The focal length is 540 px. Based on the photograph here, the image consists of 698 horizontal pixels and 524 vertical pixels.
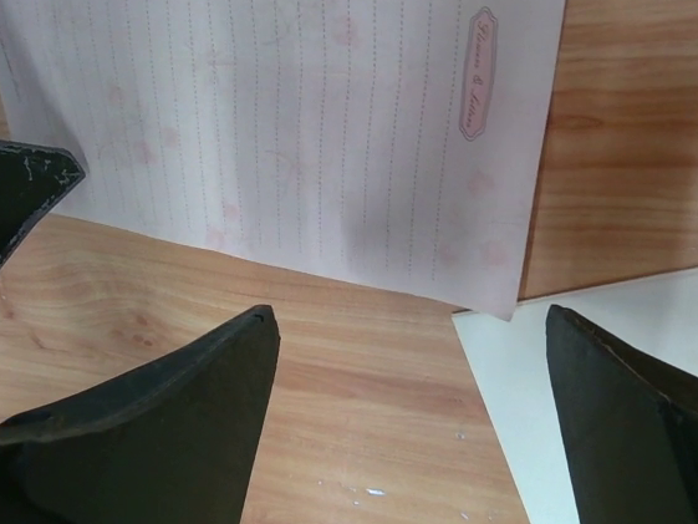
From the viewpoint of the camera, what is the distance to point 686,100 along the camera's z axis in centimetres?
12.2

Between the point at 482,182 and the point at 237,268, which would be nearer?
the point at 482,182

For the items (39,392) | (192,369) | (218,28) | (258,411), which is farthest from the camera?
(39,392)

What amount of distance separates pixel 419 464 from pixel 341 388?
43 millimetres

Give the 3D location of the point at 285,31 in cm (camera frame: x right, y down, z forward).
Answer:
(-1.8, -6.9, 16.2)

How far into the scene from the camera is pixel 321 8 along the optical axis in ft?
0.51

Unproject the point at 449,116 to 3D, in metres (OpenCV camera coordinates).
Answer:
(0.029, -0.042, 0.150)

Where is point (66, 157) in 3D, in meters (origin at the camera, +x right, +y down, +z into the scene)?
(-0.103, -0.039, 0.209)

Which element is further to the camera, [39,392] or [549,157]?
[39,392]

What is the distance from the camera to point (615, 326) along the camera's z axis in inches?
5.98

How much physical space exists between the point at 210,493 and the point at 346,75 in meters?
0.12

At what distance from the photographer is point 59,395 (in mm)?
299

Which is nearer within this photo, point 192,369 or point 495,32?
point 192,369

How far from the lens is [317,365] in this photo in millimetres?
210

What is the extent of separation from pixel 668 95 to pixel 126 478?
138mm

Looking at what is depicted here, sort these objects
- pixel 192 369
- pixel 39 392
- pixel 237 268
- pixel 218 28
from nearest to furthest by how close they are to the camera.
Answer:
1. pixel 192 369
2. pixel 218 28
3. pixel 237 268
4. pixel 39 392

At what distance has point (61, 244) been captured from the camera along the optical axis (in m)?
0.25

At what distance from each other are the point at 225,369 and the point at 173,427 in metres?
0.02

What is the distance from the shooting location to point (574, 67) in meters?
0.13

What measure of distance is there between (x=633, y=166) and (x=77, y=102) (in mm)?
195

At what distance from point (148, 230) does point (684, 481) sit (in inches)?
7.94

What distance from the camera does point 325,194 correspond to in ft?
0.58

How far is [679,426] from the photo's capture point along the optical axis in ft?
0.22
